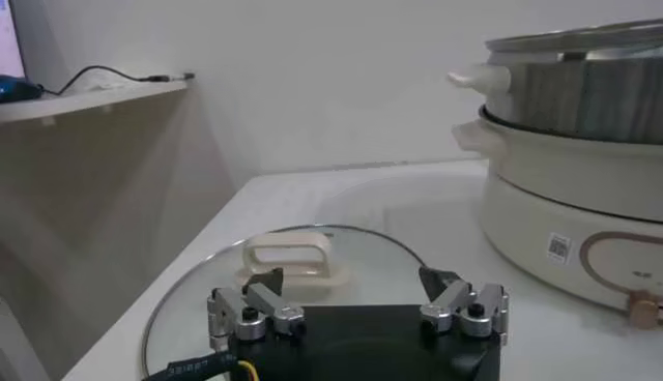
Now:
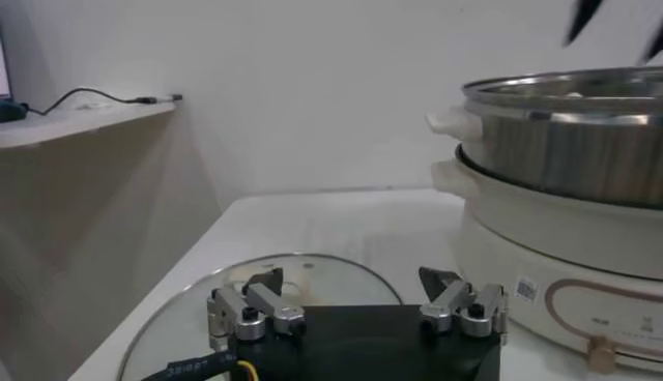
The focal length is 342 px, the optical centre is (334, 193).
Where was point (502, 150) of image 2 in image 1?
[532, 100]
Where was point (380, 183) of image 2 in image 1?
[396, 158]
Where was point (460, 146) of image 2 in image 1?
[484, 107]
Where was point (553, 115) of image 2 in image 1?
[589, 53]
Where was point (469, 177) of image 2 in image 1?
[495, 134]
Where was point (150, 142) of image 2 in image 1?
[164, 123]
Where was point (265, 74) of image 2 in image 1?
[277, 48]
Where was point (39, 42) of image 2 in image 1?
[51, 25]
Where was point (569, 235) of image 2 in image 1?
[607, 184]
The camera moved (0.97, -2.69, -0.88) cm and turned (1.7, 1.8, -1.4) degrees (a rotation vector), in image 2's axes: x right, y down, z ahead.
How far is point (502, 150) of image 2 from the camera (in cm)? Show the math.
In image 1: (532, 100)
Lens distortion: small
With the camera's turn undone = (532, 100) rotated by (-1.7, -1.8, 1.4) degrees = (519, 117)
Disparity in y = 117 - 150 = -33 px
Pixels from centre = 117 - 193 = -76 px
Depth = (focal length * move down - pixels from centre * move ahead) / disparity = (342 * (-2.69) - (-76) * (-0.88)) / (-33) = (-919.98 - 66.88) / (-33) = -986.86 / (-33) = 29.9 cm
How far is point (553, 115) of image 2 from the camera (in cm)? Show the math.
In image 1: (589, 53)
Lens distortion: small
With the camera's turn undone = (589, 53) rotated by (-1.7, -1.8, 1.4) degrees = (573, 74)
Disparity in y = 74 - 115 = -41 px
Pixels from centre = 74 - 193 = -119 px
Depth = (focal length * move down - pixels from centre * move ahead) / disparity = (342 * (-2.69) - (-119) * (-0.88)) / (-41) = (-919.98 - 104.72) / (-41) = -1024.7 / (-41) = 25.0 cm
